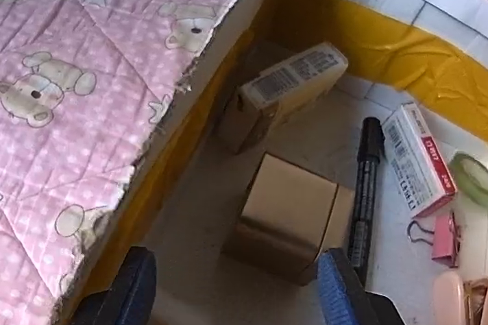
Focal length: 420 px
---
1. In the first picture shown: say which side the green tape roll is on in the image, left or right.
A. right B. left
A
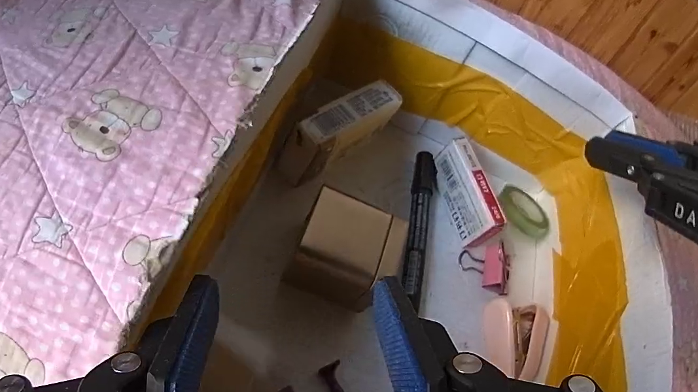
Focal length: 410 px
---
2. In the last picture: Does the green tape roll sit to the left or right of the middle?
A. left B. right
B
